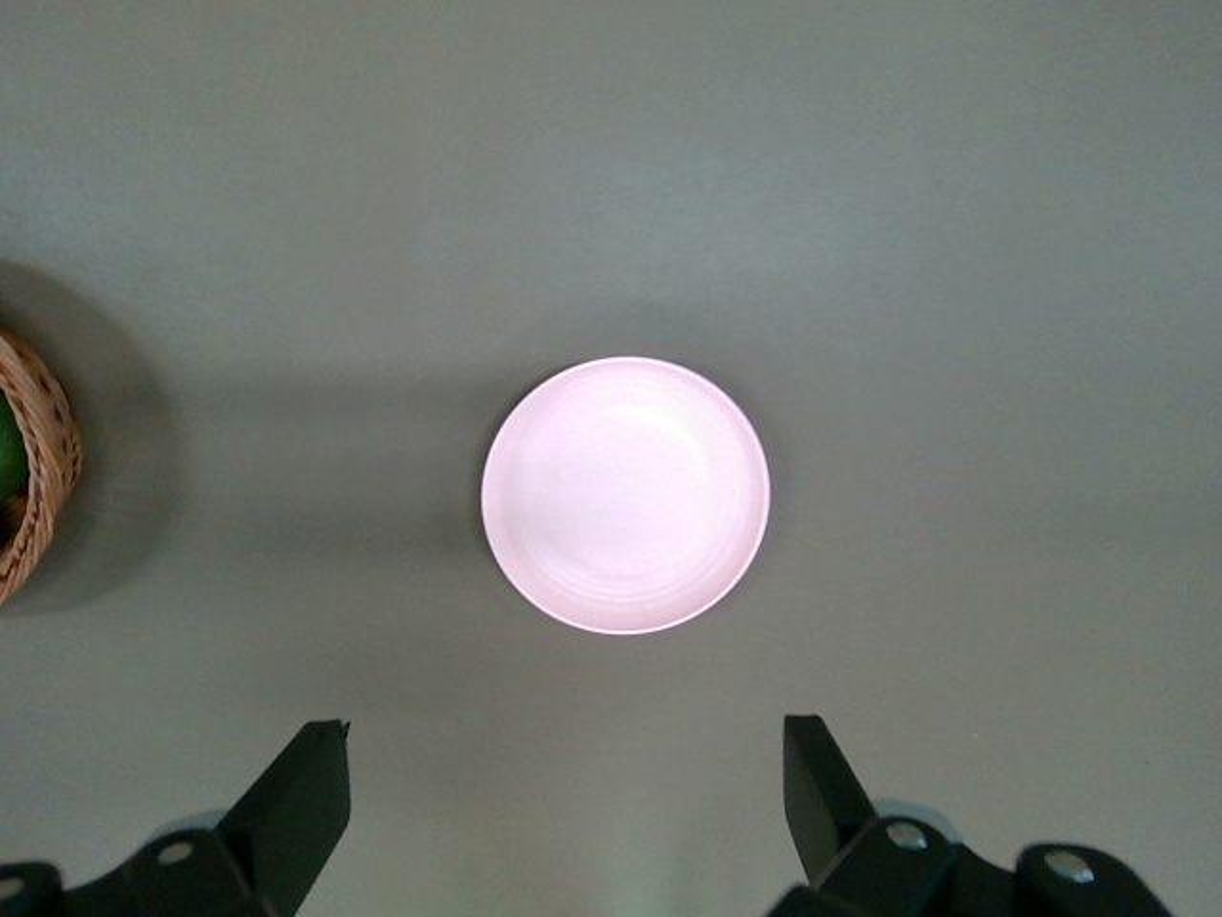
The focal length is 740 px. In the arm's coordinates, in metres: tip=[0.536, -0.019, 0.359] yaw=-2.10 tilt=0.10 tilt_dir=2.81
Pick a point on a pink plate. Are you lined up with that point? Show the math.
Pink plate: pixel (625, 472)
Where the gripper would land: (584, 438)
Gap right in the image ≈ 0.028 m
Gap up in the image ≈ -0.026 m
Image right, in the arm's axes = (cos(yaw), sin(yaw)) = (cos(-2.10), sin(-2.10)) = (-0.505, -0.863)
Image up, in the arm's axes = (-sin(yaw), cos(yaw)) = (0.863, -0.505)
Move = gap right × image right + gap up × image up = 0.028 × (-0.505, -0.863) + (-0.026) × (0.863, -0.505) = (-0.037, -0.011) m
Goal = tip + move = (0.536, -0.019) + (-0.037, -0.011) = (0.499, -0.030) m
Length of the move = √((-0.037)² + (-0.011)²) = 0.039 m
Lined up (within 0.02 m)? 0.039 ≥ 0.02, so no
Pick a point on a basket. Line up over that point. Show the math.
Basket: pixel (31, 390)
Where the gripper would land: (584, 438)
Gap right in the image ≈ -0.326 m
Gap up in the image ≈ 0.046 m
Image right, in the arm's axes = (cos(yaw), sin(yaw)) = (cos(-2.10), sin(-2.10)) = (-0.505, -0.863)
Image up, in the arm's axes = (-sin(yaw), cos(yaw)) = (0.863, -0.505)
Move = gap right × image right + gap up × image up = -0.326 × (-0.505, -0.863) + 0.046 × (0.863, -0.505) = (0.204, 0.258) m
Goal = tip + move = (0.536, -0.019) + (0.204, 0.258) = (0.740, 0.239) m
Length of the move = √(0.204² + 0.258²) = 0.329 m
Lined up already (within 0.02 m)? 0.329 ≥ 0.02, so no
